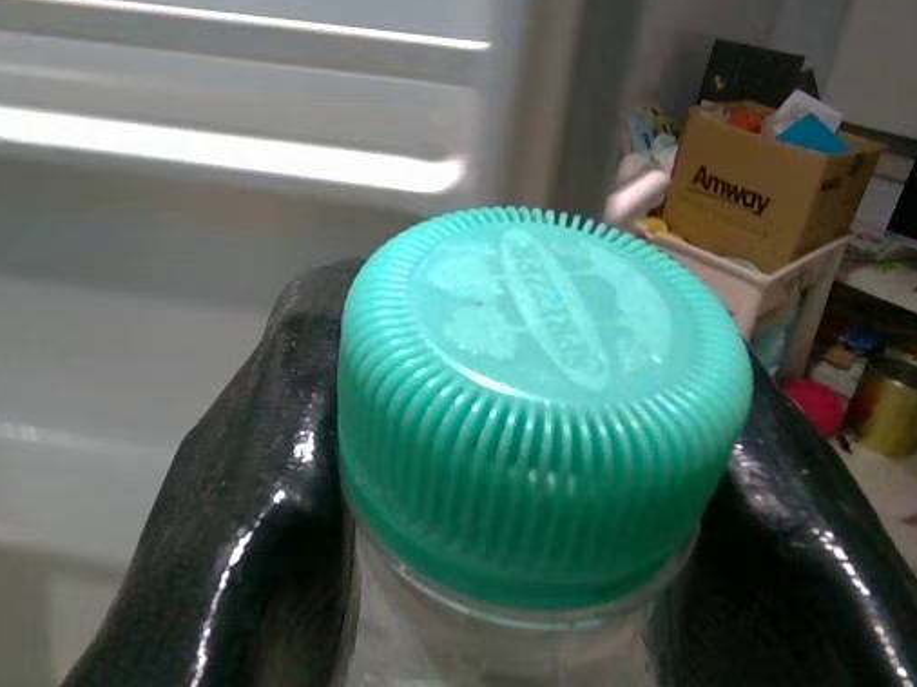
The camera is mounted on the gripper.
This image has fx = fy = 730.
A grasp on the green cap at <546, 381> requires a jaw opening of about 3.5 cm.
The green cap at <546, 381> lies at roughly 5.7 cm from the camera.
